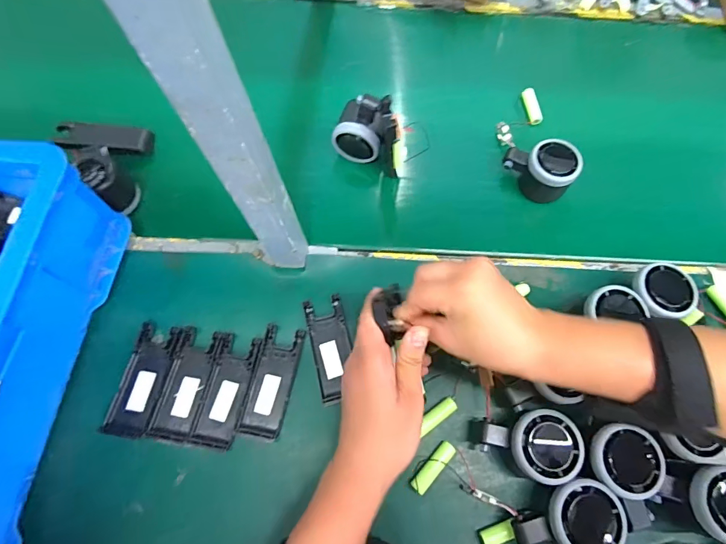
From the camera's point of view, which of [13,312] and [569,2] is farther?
[569,2]

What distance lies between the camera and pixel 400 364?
29.3cm

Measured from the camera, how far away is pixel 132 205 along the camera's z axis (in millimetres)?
506

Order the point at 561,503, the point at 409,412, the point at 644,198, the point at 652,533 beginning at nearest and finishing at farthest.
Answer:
the point at 409,412 < the point at 561,503 < the point at 652,533 < the point at 644,198

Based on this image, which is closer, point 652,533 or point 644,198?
point 652,533

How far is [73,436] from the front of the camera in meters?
0.399

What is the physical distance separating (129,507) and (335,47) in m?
0.593

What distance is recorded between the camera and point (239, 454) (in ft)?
1.258

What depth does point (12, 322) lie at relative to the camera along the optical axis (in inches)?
13.31

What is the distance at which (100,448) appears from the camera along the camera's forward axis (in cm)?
39.1

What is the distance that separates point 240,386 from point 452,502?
0.734 ft

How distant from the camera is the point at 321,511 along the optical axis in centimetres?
26.9

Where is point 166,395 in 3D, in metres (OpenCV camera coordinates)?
(-0.184, 0.118, 0.410)

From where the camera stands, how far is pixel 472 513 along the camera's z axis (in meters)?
0.356

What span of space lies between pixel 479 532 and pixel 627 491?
0.127m

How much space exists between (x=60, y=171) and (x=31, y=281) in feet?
0.311

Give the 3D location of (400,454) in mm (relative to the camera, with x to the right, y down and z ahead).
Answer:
(27, 122, 273)

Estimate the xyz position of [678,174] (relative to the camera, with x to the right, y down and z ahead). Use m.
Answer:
(0.906, -0.281, 1.099)

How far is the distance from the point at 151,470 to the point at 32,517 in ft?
0.339

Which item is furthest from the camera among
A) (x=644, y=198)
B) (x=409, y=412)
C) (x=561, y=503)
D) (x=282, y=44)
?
(x=644, y=198)

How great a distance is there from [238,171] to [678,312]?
40.5cm

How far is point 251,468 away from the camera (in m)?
0.377

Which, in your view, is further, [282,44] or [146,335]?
[282,44]
